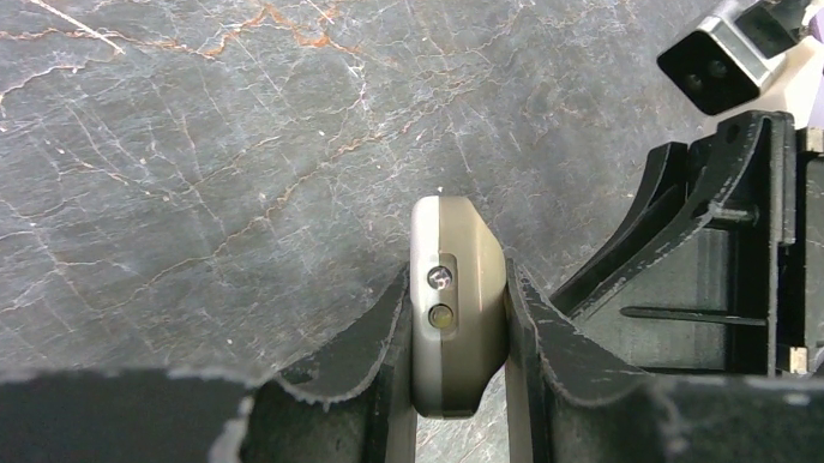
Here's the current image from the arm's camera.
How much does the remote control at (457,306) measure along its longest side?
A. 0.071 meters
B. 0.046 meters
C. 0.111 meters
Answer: B. 0.046 meters
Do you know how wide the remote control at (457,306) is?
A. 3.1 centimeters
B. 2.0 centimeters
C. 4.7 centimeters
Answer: B. 2.0 centimeters
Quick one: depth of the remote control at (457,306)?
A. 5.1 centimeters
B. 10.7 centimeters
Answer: B. 10.7 centimeters
